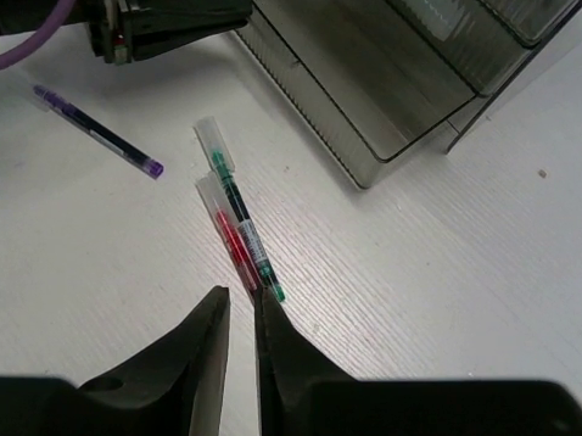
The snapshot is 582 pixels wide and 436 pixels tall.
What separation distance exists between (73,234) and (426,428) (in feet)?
1.06

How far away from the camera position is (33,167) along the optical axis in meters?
0.33

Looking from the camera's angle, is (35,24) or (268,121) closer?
(35,24)

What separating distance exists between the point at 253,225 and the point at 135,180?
0.292 ft

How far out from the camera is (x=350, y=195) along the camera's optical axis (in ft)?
1.12

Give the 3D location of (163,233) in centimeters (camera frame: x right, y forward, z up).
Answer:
(-8.7, 32.0, -1.0)

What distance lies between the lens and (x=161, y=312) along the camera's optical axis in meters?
0.30

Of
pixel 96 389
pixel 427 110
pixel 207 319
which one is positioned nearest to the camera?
pixel 96 389

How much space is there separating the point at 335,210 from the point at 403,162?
0.06 m

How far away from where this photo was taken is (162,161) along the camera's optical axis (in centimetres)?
33.6

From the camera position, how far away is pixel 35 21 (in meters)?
0.28

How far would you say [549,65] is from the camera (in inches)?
14.80

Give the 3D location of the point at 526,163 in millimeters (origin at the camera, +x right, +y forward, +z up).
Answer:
(173, 362, 39)

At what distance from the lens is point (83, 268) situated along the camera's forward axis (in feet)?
1.01

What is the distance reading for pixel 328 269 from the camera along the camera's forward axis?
32.2 centimetres

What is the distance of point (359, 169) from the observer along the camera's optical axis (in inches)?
13.69

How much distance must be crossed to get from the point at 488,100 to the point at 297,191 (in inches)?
5.26

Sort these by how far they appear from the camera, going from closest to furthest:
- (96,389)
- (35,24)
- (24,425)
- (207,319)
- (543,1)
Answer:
(24,425)
(96,389)
(207,319)
(543,1)
(35,24)

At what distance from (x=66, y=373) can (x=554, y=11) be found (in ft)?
1.10

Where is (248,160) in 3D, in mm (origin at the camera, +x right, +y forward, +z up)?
(-30, 343, 41)

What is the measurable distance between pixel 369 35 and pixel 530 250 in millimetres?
201

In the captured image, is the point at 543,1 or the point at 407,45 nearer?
the point at 543,1

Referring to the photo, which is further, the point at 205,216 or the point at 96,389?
the point at 205,216
